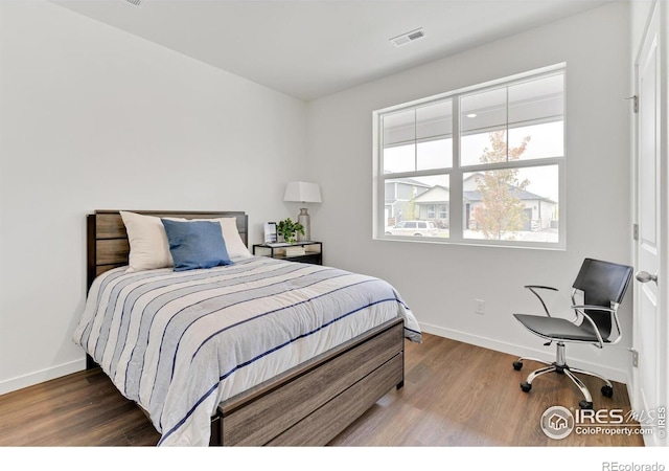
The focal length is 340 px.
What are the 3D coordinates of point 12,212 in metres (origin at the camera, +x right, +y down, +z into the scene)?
(-2.15, -0.15, 2.24)

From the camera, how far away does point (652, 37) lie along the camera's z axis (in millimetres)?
1572

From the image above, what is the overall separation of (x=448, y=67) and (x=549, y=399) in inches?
111

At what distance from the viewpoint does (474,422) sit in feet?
6.27

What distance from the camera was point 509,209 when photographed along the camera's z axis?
114 inches

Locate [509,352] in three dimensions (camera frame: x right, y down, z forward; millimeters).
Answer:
(1480, 985, 2834)

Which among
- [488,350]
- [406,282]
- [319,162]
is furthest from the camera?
[319,162]

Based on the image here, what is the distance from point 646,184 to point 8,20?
3979 millimetres

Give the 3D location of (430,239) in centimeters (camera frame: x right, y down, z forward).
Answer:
(97, 4, 341)

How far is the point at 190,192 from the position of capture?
323 cm

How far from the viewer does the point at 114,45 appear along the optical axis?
8.83ft

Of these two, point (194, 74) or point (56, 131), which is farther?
point (194, 74)

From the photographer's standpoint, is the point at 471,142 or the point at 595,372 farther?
the point at 471,142

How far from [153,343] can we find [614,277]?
268 centimetres

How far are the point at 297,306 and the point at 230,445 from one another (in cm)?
62

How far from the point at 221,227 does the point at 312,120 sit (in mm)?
2121

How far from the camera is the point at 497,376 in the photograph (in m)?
2.45

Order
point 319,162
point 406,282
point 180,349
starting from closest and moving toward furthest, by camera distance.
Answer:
point 180,349, point 406,282, point 319,162

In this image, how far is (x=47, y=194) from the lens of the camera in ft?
7.82

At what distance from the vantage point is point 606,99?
2379 mm

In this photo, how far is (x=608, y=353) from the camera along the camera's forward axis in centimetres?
241

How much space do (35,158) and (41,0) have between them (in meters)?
1.10

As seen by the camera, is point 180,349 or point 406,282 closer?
point 180,349
